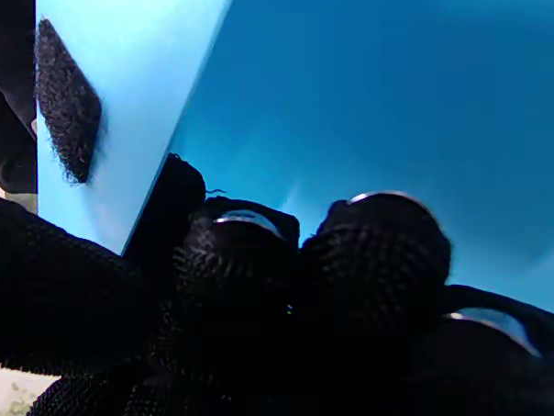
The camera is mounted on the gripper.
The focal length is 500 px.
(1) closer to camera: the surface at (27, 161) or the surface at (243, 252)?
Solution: the surface at (243, 252)
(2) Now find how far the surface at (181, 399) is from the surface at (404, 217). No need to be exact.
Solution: 2 inches
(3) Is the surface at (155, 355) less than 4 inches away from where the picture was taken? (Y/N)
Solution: Y
